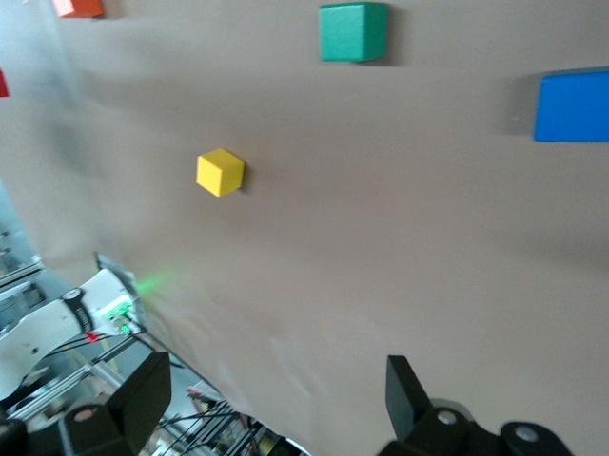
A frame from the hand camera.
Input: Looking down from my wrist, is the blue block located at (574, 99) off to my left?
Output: No
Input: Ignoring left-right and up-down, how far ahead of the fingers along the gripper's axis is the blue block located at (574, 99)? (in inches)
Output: ~4.8 inches
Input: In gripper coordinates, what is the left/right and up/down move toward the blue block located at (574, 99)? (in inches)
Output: Right: 8.3 inches, up: 5.6 inches
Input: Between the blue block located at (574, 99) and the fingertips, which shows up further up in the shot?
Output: The blue block located at (574, 99)
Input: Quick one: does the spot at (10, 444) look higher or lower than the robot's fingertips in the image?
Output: Lower
